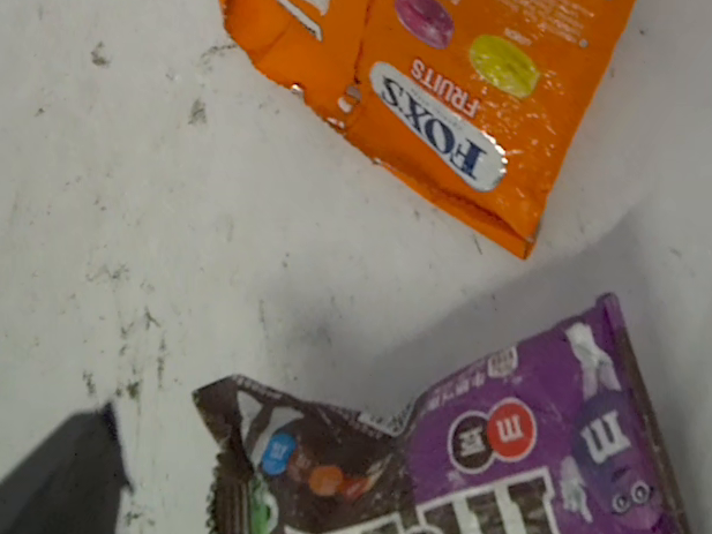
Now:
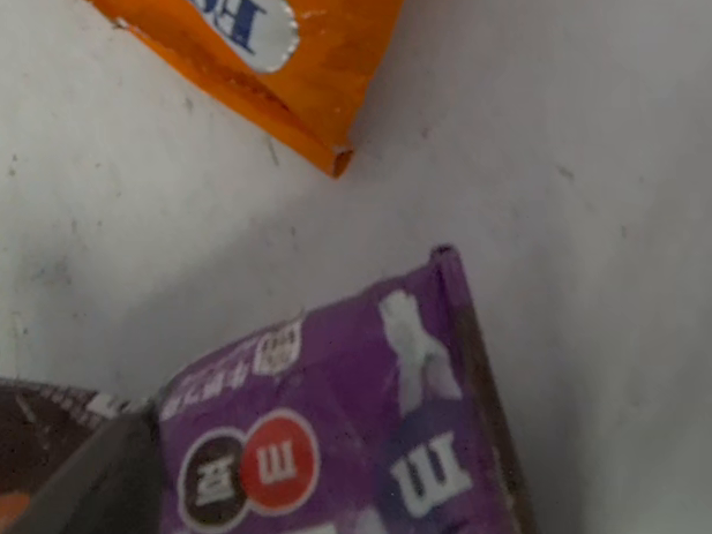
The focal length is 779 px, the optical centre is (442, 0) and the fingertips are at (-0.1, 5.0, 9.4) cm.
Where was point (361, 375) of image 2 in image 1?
[559, 374]
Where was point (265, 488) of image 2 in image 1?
[504, 445]
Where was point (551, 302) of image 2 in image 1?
[668, 336]
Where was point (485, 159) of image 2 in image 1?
[622, 245]
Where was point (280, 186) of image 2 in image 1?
[483, 267]
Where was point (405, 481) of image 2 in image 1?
[590, 440]
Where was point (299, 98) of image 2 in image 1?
[503, 207]
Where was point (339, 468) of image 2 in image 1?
[549, 432]
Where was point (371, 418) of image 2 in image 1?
[566, 401]
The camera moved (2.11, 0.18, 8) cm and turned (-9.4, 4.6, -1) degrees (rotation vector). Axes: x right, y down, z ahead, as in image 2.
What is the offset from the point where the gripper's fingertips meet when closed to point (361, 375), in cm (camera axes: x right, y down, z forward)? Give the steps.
Match in image 1: (559, 374)
Lens distortion: small
With the camera's turn undone = (559, 374) rotated by (9.4, -4.6, 1) degrees = (485, 226)
Disparity in y = 226 - 375 = -149 px
Pixels from centre = 226 - 0 = 226 px
Depth = (focal length · move down - pixels from centre · move ahead) / disparity = (779 · 0.18 - 226 · 8) / (-149) = (140.22 - 1808) / (-149) = -1667.78 / (-149) = 11.2 cm
Right of the camera ≈ -1.2 cm
Down from the camera ≈ 5.1 cm
Offset = (right, down, depth) - fingertips = (-1.2, 5.1, 11.2) - (-0.1, 5.0, 9.4) = (-1.1, 0.1, 1.8) cm
Would closing now pinch that exact spot? no
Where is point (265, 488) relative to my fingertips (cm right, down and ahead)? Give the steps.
Match in image 1: (504, 445)
Lens distortion: small
With the camera's turn undone = (504, 445) rotated by (9.4, -4.6, 1) degrees = (433, 288)
Disparity in y = 288 - 488 = -200 px
Pixels from centre = 288 - 0 = 288 px
Depth = (focal length · move down - pixels from centre · move ahead) / disparity = (779 · 0.18 - 288 · 8) / (-200) = (140.22 - 2304) / (-200) = -2163.78 / (-200) = 10.8 cm
Right of the camera ≈ -2.4 cm
Down from the camera ≈ 6.4 cm
Offset = (right, down, depth) - fingertips = (-2.4, 6.4, 10.8) - (-0.1, 5.0, 9.4) = (-2.3, 1.4, 1.4) cm
Would closing now pinch that exact spot? maybe
